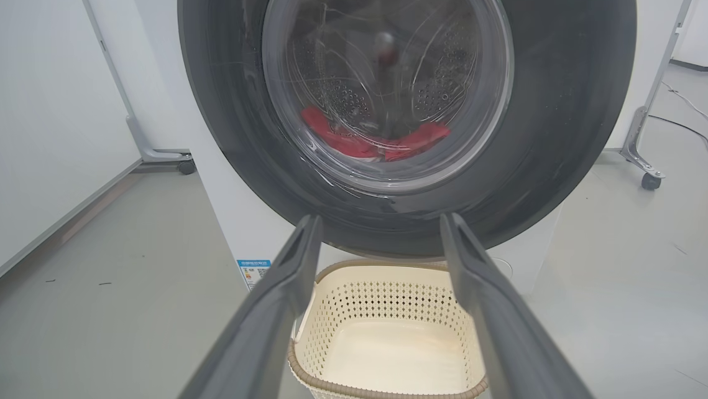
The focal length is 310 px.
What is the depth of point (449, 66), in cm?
39.2
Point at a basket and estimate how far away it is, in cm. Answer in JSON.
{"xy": [385, 342], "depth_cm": 52.2}
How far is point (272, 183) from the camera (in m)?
0.41
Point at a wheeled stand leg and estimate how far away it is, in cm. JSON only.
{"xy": [652, 177], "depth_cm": 88.6}
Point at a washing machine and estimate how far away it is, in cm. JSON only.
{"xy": [398, 80], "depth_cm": 41.7}
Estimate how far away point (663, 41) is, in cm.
83.0
